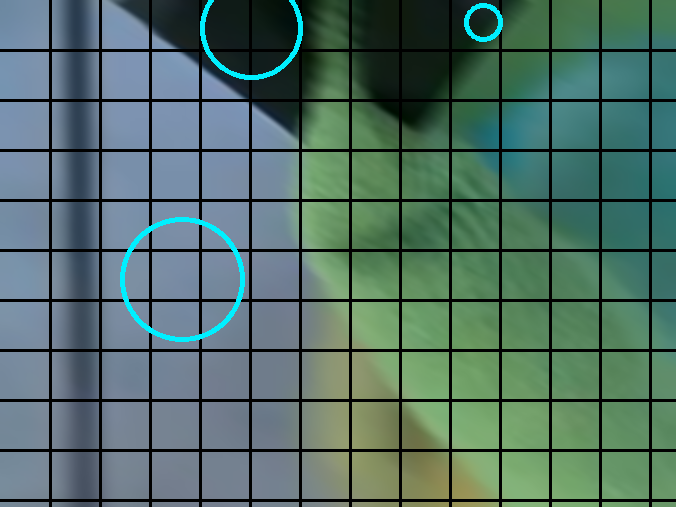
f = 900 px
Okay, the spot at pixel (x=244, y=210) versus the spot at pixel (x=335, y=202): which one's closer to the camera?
spot at pixel (x=335, y=202)

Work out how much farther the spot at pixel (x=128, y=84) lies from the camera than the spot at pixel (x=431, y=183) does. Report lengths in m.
1.58

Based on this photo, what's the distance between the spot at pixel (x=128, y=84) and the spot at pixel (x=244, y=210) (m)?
0.34

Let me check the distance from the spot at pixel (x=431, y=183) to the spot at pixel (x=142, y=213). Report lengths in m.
1.64

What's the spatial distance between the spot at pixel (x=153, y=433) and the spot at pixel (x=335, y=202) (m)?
1.74

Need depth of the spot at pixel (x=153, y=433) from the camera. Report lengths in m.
1.77

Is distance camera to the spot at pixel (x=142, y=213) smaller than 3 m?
Yes.

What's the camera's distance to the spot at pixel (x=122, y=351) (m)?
1.79

